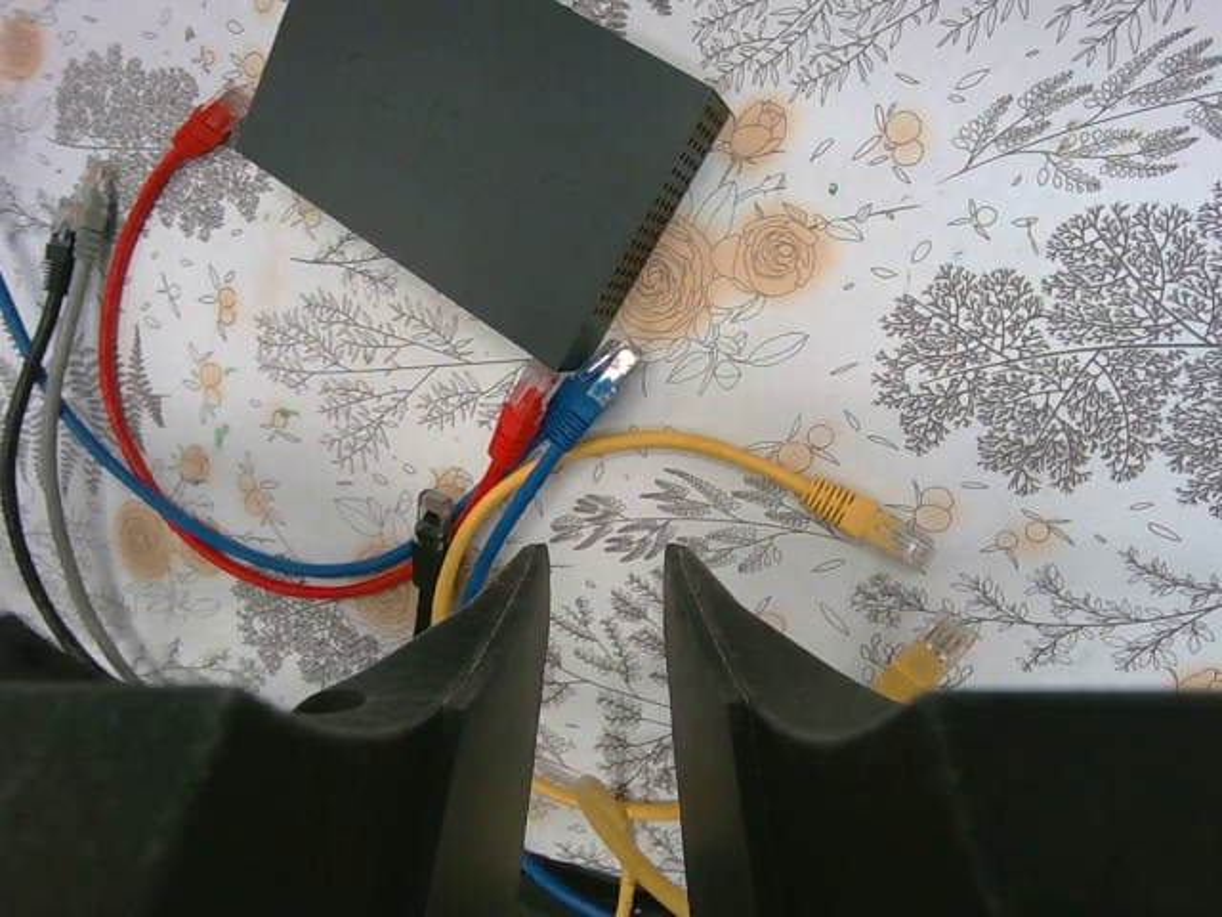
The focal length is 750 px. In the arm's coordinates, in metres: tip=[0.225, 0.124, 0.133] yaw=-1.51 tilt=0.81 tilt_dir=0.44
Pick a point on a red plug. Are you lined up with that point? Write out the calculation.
Red plug: at (520, 409)
Going straight down, the gripper lands at: (734, 481)
Offset right in the image ≈ -0.070 m
Offset up in the image ≈ 0.024 m
Image right, in the arm's axes = (cos(yaw), sin(yaw)) = (cos(-1.51), sin(-1.51)) = (0.061, -0.998)
Image up, in the arm's axes = (-sin(yaw), cos(yaw)) = (0.998, 0.061)
Move = offset right · image right + offset up · image up = -0.070 · (0.061, -0.998) + 0.024 · (0.998, 0.061) = (0.020, 0.071) m
New position = tip + move = (0.225, 0.124) + (0.020, 0.071) = (0.245, 0.195) m
Length of the move = √(0.020² + 0.071²) = 0.074 m
Lined up (within 0.02 m)? 0.074 ≥ 0.02, so no
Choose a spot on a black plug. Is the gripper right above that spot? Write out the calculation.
Black plug: at (430, 516)
Going straight down, the gripper lands at: (734, 481)
Offset right in the image ≈ -0.109 m
Offset up in the image ≈ -0.016 m
Image right, in the arm's axes = (cos(yaw), sin(yaw)) = (cos(-1.51), sin(-1.51)) = (0.061, -0.998)
Image up, in the arm's axes = (-sin(yaw), cos(yaw)) = (0.998, 0.061)
Move = offset right · image right + offset up · image up = -0.109 · (0.061, -0.998) + (-0.016) · (0.998, 0.061) = (-0.023, 0.108) m
New position = tip + move = (0.225, 0.124) + (-0.023, 0.108) = (0.202, 0.232) m
Length of the move = √((-0.023)² + 0.108²) = 0.110 m
Lined up (within 0.02 m)? 0.110 ≥ 0.02, so no
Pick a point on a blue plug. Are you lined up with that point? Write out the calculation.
Blue plug: at (596, 383)
Going straight down, the gripper lands at: (734, 481)
Offset right in the image ≈ -0.042 m
Offset up in the image ≈ 0.034 m
Image right, in the arm's axes = (cos(yaw), sin(yaw)) = (cos(-1.51), sin(-1.51)) = (0.061, -0.998)
Image up, in the arm's axes = (-sin(yaw), cos(yaw)) = (0.998, 0.061)
Move = offset right · image right + offset up · image up = -0.042 · (0.061, -0.998) + 0.034 · (0.998, 0.061) = (0.031, 0.044) m
New position = tip + move = (0.225, 0.124) + (0.031, 0.044) = (0.256, 0.168) m
Length of the move = √(0.031² + 0.044²) = 0.054 m
Lined up (within 0.02 m)? 0.054 ≥ 0.02, so no
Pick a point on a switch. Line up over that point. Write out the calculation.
Switch: at (476, 153)
Going straight down, the gripper lands at: (734, 481)
Offset right in the image ≈ -0.083 m
Offset up in the image ≈ 0.109 m
Image right, in the arm's axes = (cos(yaw), sin(yaw)) = (cos(-1.51), sin(-1.51)) = (0.061, -0.998)
Image up, in the arm's axes = (-sin(yaw), cos(yaw)) = (0.998, 0.061)
Move = offset right · image right + offset up · image up = -0.083 · (0.061, -0.998) + 0.109 · (0.998, 0.061) = (0.104, 0.089) m
New position = tip + move = (0.225, 0.124) + (0.104, 0.089) = (0.329, 0.213) m
Length of the move = √(0.104² + 0.089²) = 0.137 m
Lined up before the move (within 0.02 m)? 0.137 ≥ 0.02, so no
